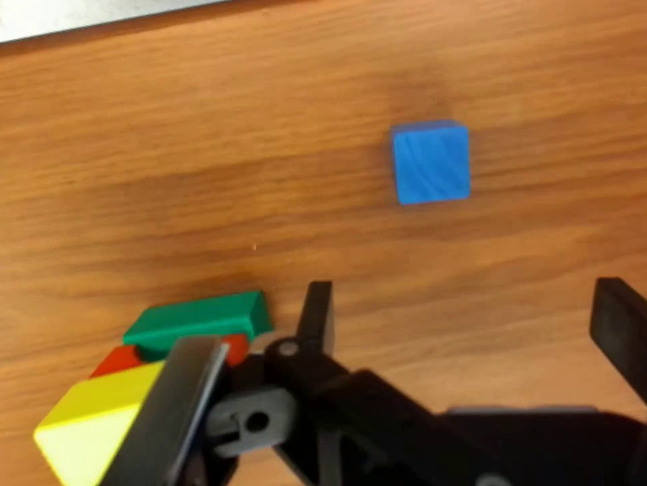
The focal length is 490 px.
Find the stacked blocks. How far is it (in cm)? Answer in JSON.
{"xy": [113, 394], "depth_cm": 17.2}
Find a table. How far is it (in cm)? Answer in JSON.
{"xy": [220, 202], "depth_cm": 22.8}
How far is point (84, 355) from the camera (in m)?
0.257
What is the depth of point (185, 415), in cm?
9.1
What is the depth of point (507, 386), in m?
0.268
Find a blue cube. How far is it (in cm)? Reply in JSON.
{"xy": [432, 163], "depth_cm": 19.1}
